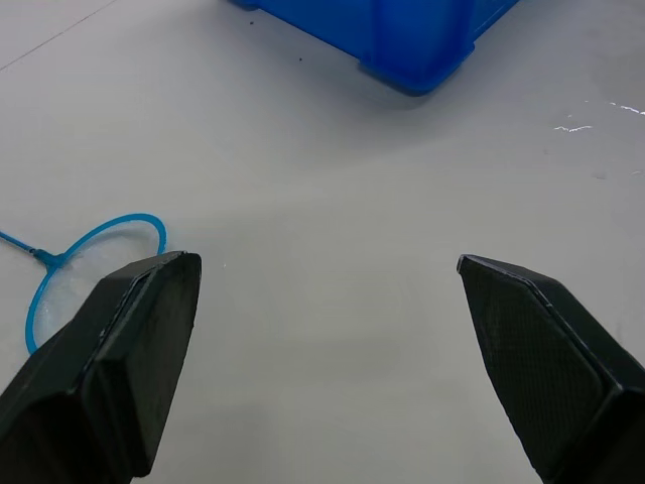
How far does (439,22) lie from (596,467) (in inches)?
7.59

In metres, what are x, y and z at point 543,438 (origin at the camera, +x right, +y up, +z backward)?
(0.038, -0.033, -0.066)

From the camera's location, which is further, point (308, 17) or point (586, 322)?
point (308, 17)

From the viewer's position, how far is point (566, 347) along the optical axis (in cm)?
6.2

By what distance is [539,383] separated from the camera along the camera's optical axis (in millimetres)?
67

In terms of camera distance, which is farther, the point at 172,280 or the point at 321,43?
the point at 321,43

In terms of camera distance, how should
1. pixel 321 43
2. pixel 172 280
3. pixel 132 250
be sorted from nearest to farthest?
pixel 172 280 → pixel 132 250 → pixel 321 43

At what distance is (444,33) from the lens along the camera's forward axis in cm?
19.7

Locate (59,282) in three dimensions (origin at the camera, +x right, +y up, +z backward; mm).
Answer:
(-133, -22, -204)

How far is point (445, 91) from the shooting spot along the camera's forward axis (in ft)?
0.756

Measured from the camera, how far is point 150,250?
202mm

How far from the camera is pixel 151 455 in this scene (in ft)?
0.220

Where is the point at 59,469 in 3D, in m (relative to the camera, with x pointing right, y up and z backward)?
(-0.036, -0.032, -0.055)

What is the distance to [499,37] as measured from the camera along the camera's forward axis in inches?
9.74

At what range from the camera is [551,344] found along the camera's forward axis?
6.4 cm

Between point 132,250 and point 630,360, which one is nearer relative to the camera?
point 630,360

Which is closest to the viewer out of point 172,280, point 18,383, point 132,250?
point 18,383

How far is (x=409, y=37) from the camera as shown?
204 millimetres

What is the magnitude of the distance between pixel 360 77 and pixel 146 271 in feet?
0.692

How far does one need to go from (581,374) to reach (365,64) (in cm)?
21.7

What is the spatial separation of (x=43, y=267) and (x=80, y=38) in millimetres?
261

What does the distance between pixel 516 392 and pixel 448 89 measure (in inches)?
7.87
